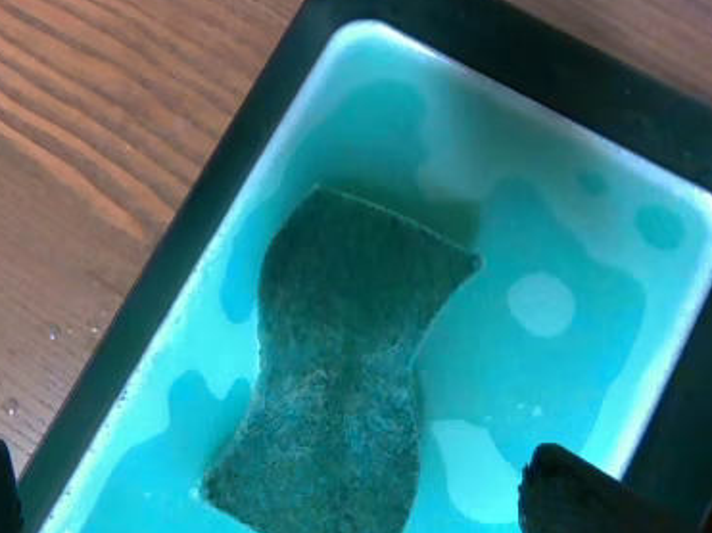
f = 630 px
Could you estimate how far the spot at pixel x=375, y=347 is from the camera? 20.5 centimetres.
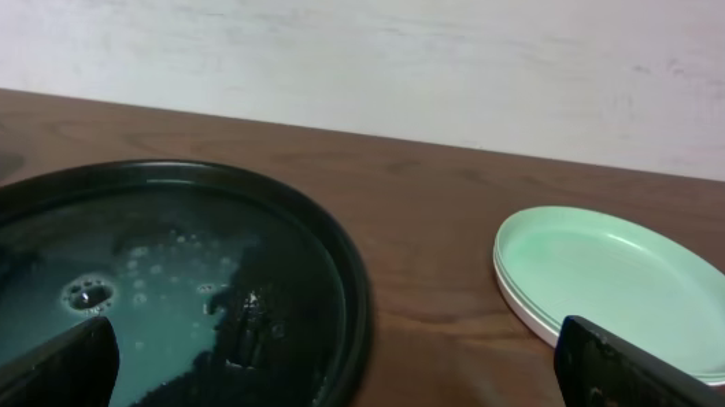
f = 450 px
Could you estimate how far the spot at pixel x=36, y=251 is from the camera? 33.7 centimetres.
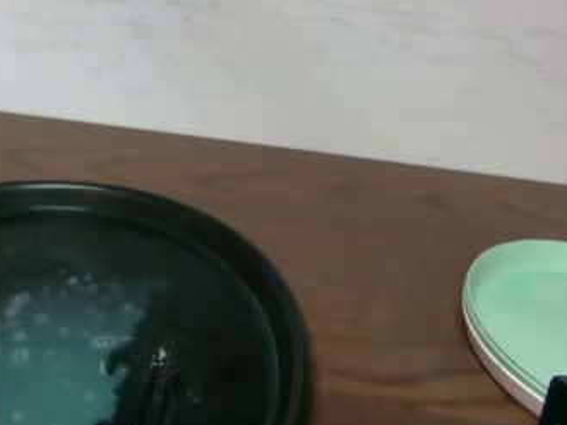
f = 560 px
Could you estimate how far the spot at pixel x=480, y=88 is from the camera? 55.9 centimetres.
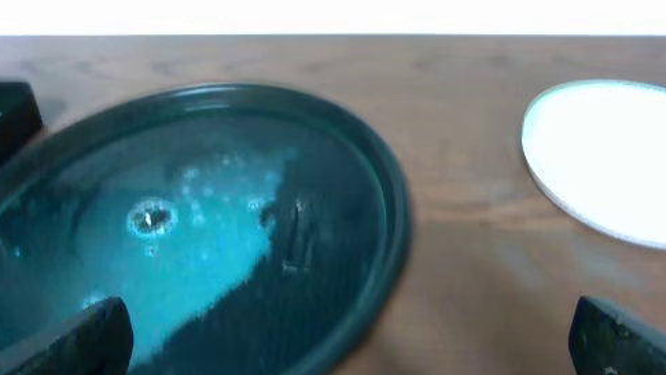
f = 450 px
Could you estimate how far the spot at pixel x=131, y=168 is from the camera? 41.3 centimetres.
